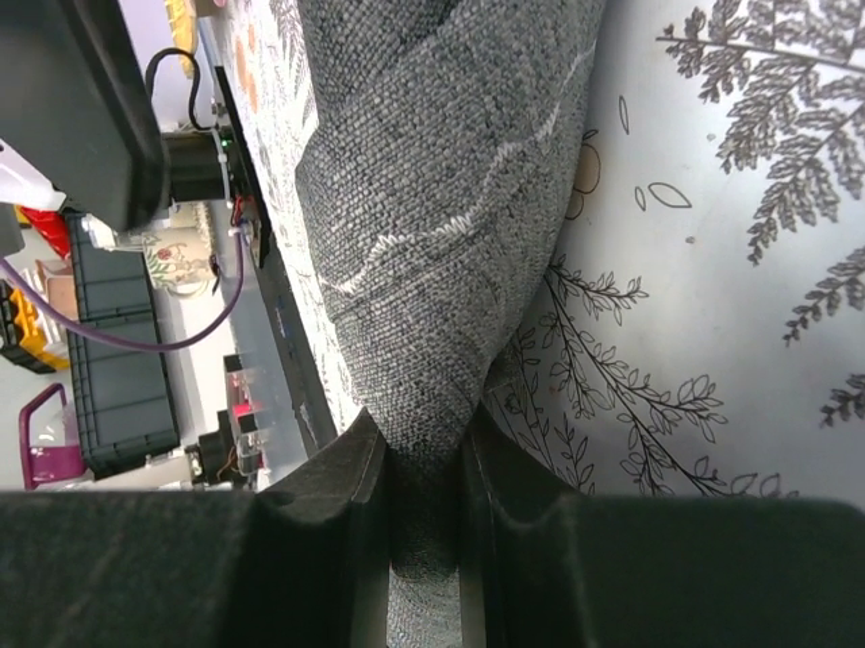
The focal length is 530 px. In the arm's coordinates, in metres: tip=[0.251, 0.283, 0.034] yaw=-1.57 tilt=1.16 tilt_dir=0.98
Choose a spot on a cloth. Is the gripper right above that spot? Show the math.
Cloth: at (437, 168)
Where the gripper would land: (490, 383)
Offset right in the picture ≈ 0.048 m (measured in the arm's xy plane; from this camera angle, the point appears left of the landing spot)
Offset up in the picture ≈ 0.065 m
Picture right, in the arm's axes = (cos(yaw), sin(yaw)) = (cos(-1.57), sin(-1.57)) = (0.001, -1.000)
Picture up, in the arm's axes = (-sin(yaw), cos(yaw)) = (1.000, 0.001)
Move = offset right * picture right + offset up * picture up = 0.048 * (0.001, -1.000) + 0.065 * (1.000, 0.001) = (0.065, -0.048) m
Goal = tip + move = (0.251, 0.283) + (0.065, -0.048) = (0.316, 0.235) m
Distance to move = sqrt(0.065^2 + (-0.048)^2) = 0.081 m
Lined up (within 0.02 m)? 0.081 >= 0.02, so no
